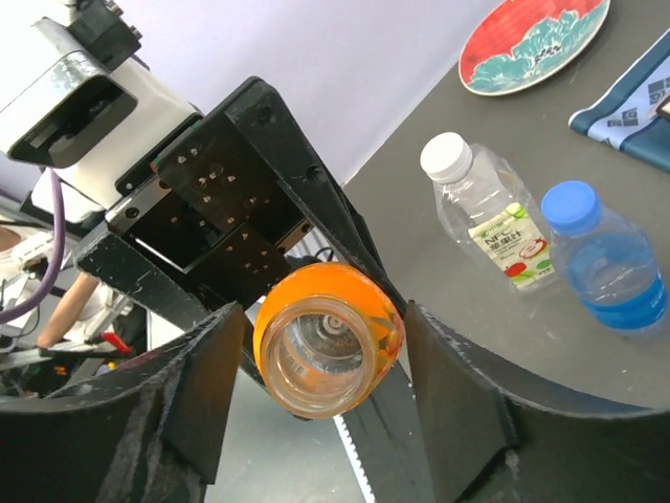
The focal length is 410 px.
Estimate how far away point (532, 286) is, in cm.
46.0
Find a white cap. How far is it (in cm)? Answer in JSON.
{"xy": [445, 154], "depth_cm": 33.8}
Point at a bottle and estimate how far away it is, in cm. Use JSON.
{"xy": [601, 252], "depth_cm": 27.9}
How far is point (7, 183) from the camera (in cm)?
65.8
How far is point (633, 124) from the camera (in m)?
0.47
